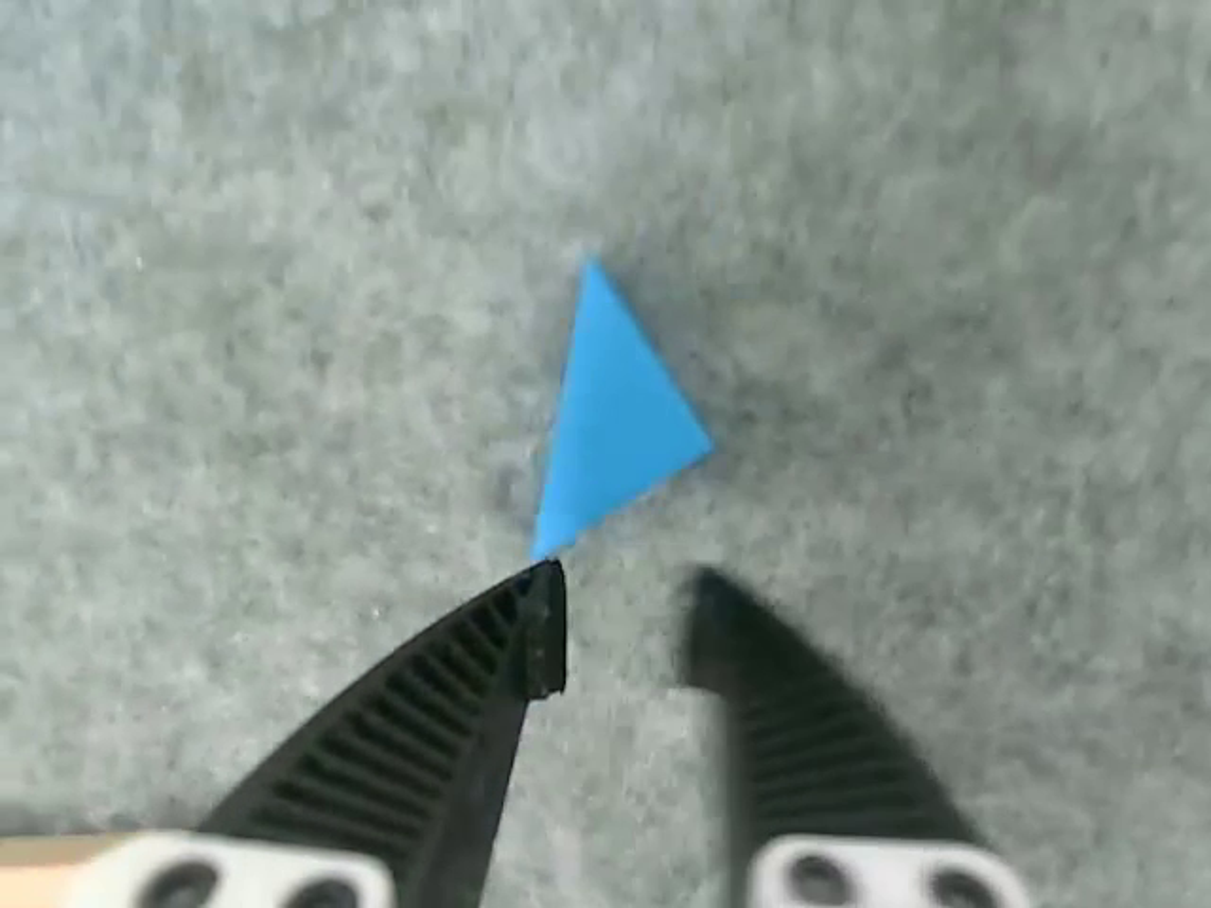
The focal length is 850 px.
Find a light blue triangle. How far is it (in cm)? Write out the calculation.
Location: (615, 417)
Endpoints: (557, 410), (708, 437)
Apparent span = √((708 - 557)² + (437 - 410)²) = 153 px
Actual span ≈ 2.5 cm
Depth = focal length · actual span / apparent span = 850 · 2.5 / 153 = 13.9 cm
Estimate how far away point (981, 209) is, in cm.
13.3
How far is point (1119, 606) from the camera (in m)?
0.14
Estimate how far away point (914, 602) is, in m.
0.15
